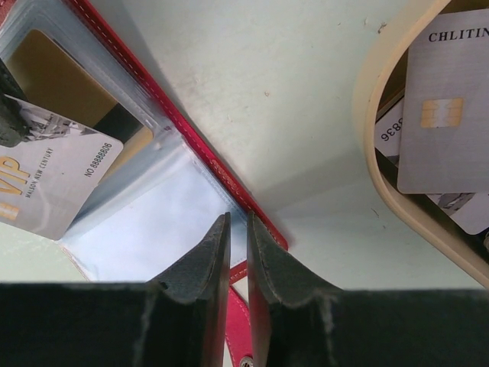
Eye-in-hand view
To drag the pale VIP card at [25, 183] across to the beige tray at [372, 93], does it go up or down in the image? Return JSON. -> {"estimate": "up"}
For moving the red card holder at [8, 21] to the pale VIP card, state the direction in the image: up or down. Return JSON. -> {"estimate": "down"}
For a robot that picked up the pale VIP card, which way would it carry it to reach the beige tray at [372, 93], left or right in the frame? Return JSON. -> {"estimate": "right"}
